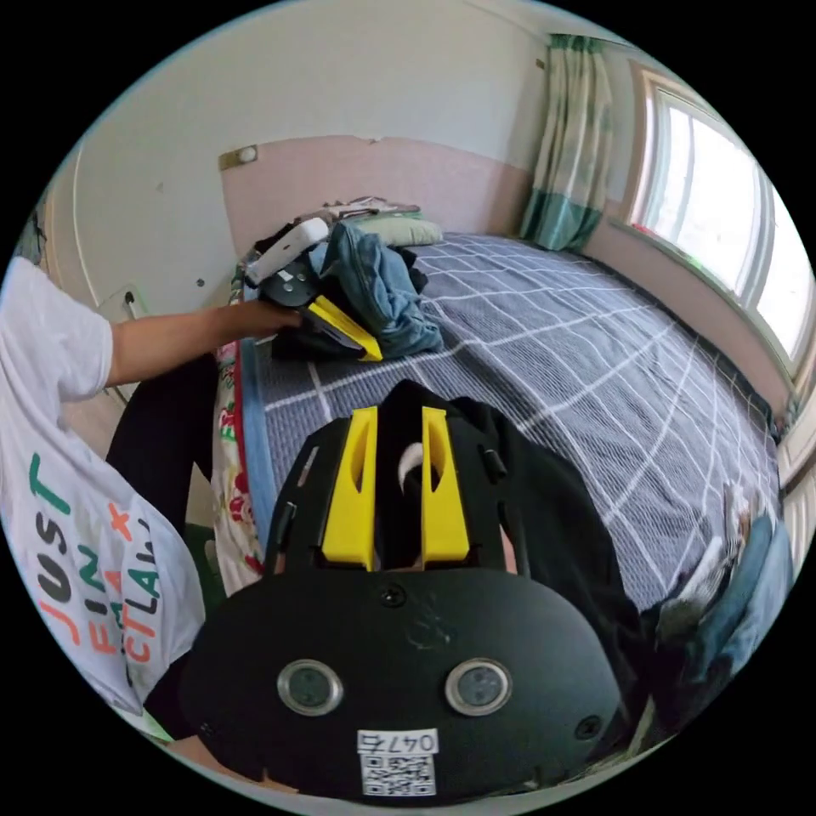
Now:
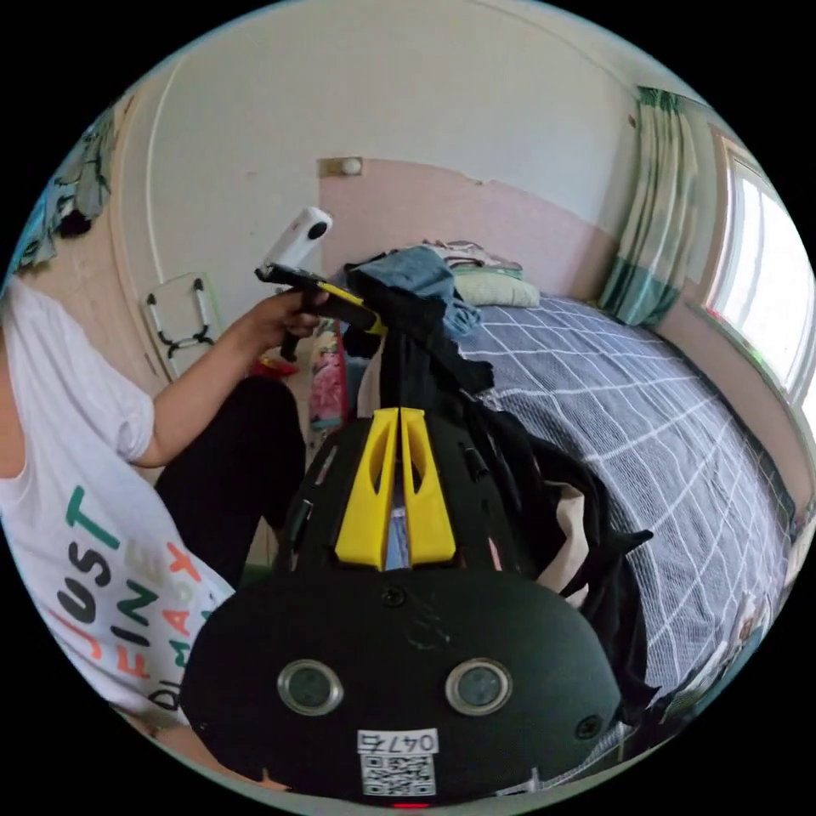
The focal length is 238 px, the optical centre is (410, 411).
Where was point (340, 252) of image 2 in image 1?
[247, 233]
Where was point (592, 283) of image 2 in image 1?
[510, 217]
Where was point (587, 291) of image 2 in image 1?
[505, 225]
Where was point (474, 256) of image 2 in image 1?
[371, 206]
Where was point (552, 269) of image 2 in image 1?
[463, 209]
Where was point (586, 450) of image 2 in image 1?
[464, 337]
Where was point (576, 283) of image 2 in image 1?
[493, 220]
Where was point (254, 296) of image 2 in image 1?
[179, 293]
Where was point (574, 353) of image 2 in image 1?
[473, 271]
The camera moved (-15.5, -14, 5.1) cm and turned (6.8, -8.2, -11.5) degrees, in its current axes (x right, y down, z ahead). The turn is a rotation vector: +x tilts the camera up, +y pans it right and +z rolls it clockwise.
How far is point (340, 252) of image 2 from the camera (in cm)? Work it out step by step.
Match in image 1: (247, 233)
Lens distortion: too large to triangulate
Depth: about 95.6 cm
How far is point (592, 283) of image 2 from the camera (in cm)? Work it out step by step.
Match in image 1: (510, 217)
Lens distortion: too large to triangulate
Depth: about 132.8 cm
